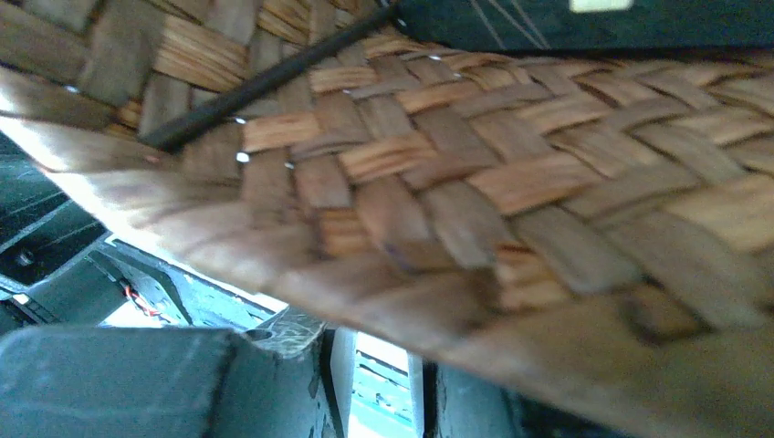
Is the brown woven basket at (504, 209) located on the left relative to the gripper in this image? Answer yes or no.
No.
